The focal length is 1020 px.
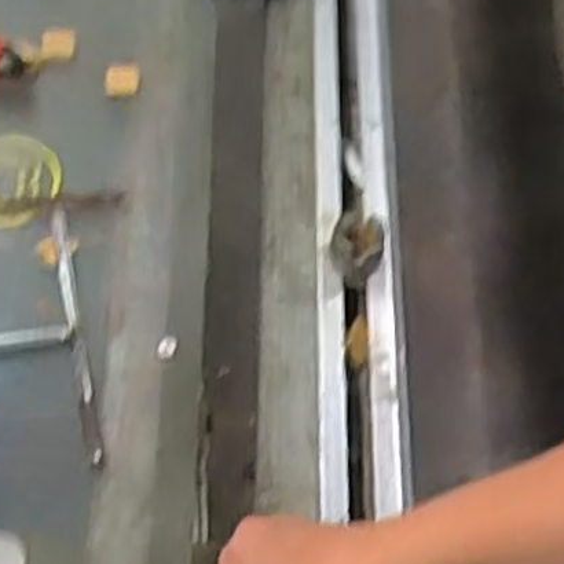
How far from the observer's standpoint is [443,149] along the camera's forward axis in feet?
5.872

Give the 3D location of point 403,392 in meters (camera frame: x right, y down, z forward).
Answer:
(0.079, 0.072, 0.662)

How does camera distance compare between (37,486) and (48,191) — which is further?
(48,191)

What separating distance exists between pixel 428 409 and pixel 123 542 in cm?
106.9

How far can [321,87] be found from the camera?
810 mm

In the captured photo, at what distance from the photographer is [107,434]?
657 mm

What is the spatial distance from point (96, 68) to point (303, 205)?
0.201 meters

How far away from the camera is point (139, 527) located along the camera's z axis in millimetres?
622

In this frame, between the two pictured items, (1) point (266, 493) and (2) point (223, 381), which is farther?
(2) point (223, 381)

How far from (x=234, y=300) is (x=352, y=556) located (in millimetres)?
1077

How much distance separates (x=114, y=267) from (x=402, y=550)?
0.342 meters

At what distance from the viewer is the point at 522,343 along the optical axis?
1597mm

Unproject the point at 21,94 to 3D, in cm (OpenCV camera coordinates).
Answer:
(-19.5, -13.8, 78.4)

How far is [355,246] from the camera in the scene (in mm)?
690

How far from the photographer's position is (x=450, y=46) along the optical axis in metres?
1.938

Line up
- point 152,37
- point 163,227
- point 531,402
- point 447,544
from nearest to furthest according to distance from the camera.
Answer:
point 447,544
point 163,227
point 152,37
point 531,402

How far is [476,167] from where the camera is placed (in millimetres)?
1789

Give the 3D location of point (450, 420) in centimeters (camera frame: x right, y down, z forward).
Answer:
(27.1, 22.4, 163.6)

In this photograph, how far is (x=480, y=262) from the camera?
1.677 meters

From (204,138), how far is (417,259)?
3.073 ft

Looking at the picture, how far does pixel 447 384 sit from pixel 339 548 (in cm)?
119.3

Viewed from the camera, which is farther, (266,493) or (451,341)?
(451,341)

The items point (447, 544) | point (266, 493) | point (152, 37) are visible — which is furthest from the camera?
point (152, 37)
